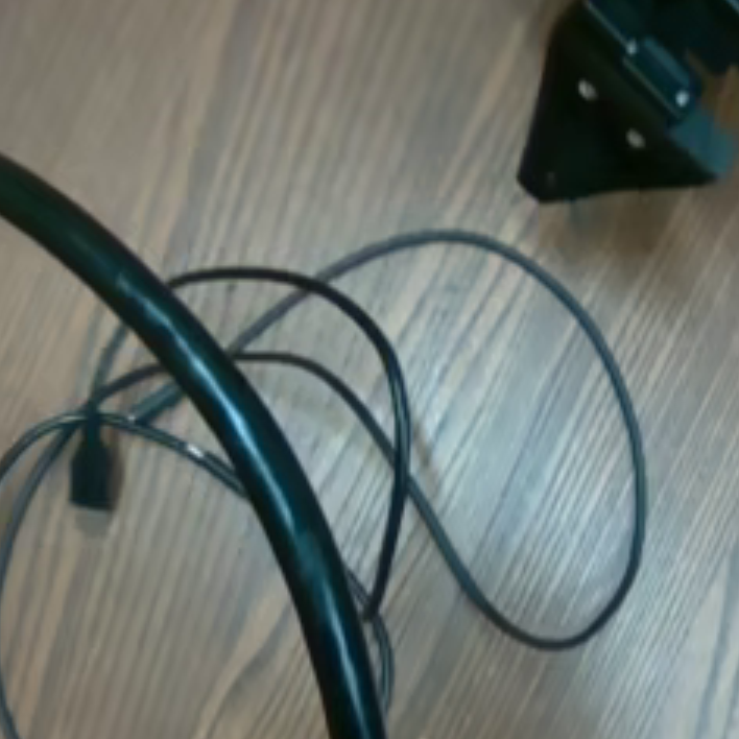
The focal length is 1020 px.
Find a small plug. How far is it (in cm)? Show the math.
Pixel: (92, 465)
Edge pixels: (93, 421), (93, 508)
Size in the image = 508 − 421 = 87 px
Physical size ≈ 3.6 cm
Depth = focal length × physical size ÷ size in the image = 1020 × 3.6 ÷ 87 = 42.2 cm
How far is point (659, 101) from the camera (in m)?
0.29
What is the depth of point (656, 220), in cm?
40.7
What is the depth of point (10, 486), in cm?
42.3
